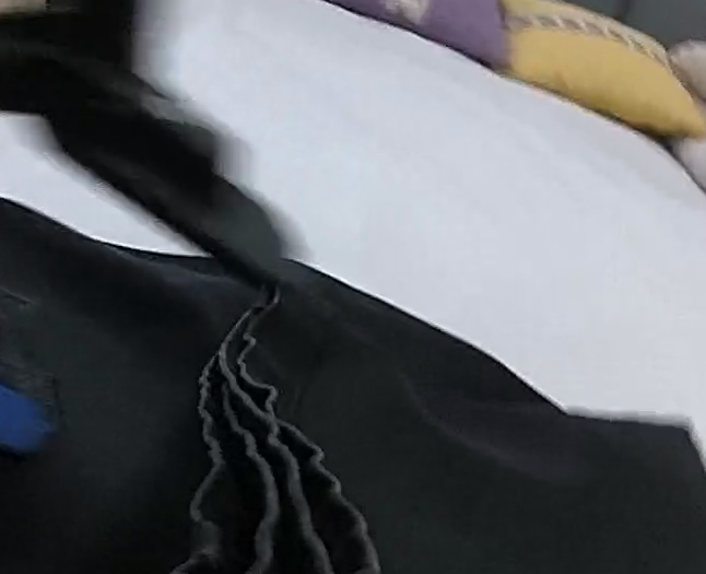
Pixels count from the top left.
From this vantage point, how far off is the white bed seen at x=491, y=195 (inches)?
22.3
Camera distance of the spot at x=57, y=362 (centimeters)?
20.5
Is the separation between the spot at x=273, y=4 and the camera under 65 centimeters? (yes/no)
No
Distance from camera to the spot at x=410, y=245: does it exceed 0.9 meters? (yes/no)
No
